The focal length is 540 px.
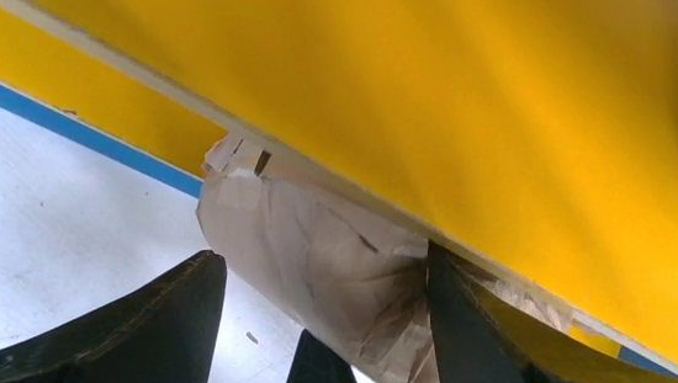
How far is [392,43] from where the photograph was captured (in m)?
0.111

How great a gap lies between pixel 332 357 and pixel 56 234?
23.0cm

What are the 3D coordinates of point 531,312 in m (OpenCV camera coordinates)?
(0.053, 0.033, 0.144)

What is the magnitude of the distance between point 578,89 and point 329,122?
0.075 m

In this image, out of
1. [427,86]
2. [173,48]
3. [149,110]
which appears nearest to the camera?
[173,48]

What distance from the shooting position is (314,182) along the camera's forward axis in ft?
0.428

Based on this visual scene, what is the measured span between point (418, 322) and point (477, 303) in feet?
0.128

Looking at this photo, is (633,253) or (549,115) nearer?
(549,115)

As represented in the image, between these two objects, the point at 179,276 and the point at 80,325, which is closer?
the point at 80,325

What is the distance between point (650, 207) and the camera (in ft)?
0.519

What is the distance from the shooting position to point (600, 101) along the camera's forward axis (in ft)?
0.474

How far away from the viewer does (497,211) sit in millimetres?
127

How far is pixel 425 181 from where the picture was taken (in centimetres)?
11.6

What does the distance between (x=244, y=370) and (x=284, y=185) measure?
289 mm

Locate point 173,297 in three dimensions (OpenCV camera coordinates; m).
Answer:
(-0.034, 0.022, 0.109)

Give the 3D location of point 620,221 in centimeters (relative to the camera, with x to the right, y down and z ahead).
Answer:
(8.1, 0.9, 15.2)

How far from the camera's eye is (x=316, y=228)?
0.430 feet

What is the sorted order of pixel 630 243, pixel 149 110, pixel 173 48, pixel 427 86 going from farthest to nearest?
pixel 149 110 → pixel 630 243 → pixel 427 86 → pixel 173 48

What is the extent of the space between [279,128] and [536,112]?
70 millimetres

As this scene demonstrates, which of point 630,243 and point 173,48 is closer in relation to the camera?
point 173,48

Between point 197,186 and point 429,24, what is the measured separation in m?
0.266

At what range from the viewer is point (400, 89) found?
0.112 m

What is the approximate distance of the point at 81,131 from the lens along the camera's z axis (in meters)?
0.322
